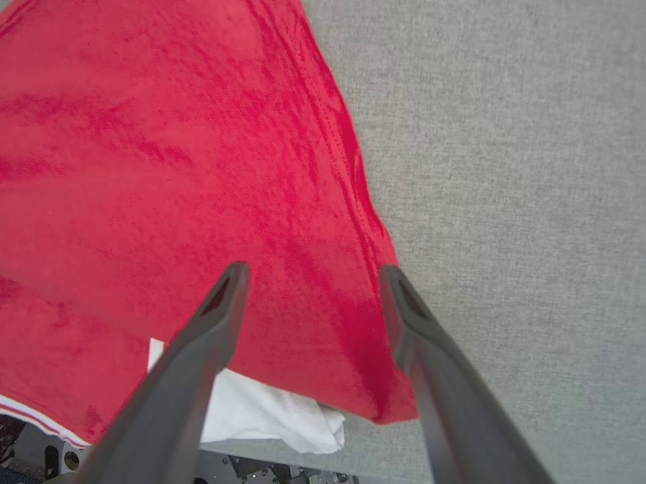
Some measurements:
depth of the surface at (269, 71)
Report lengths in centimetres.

Its depth is about 16.3 centimetres.

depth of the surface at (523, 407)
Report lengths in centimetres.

Its depth is about 18.2 centimetres.

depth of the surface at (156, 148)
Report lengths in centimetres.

Its depth is about 16.6 centimetres.

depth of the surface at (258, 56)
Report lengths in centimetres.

Its depth is about 16.3 centimetres.

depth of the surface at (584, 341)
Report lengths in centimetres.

Its depth is about 17.9 centimetres.

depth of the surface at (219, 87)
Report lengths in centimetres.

Its depth is about 16.5 centimetres.

